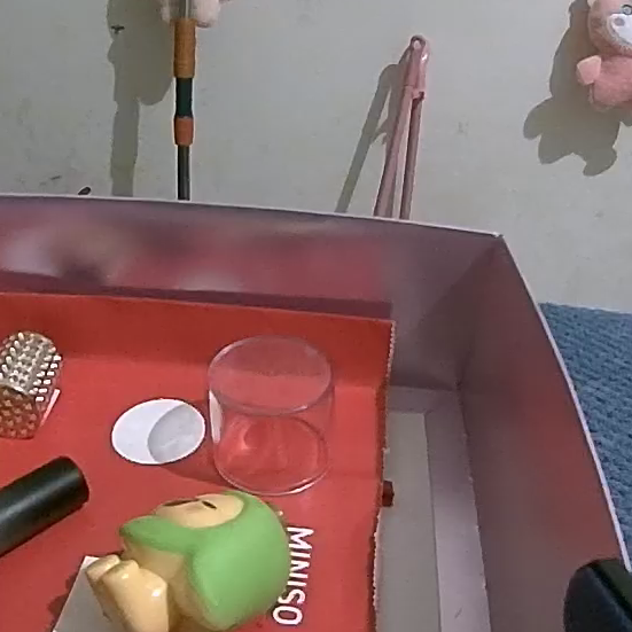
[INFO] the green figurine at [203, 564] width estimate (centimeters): 3
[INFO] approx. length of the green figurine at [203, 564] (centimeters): 5
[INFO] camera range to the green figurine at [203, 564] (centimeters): 15
